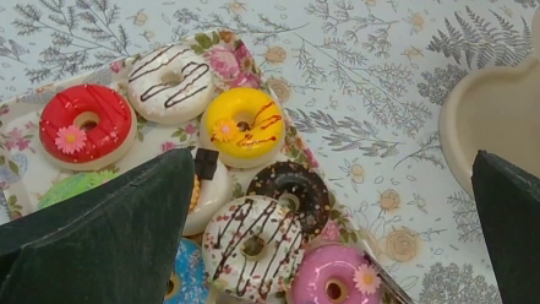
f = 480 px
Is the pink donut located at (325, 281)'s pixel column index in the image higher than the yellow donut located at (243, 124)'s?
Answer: yes
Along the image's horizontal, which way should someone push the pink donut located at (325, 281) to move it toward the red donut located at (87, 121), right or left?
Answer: left
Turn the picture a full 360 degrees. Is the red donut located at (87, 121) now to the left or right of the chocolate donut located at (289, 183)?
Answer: left
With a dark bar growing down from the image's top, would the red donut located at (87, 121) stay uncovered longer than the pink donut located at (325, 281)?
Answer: no
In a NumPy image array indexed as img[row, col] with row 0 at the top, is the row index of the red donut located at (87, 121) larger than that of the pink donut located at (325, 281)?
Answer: no
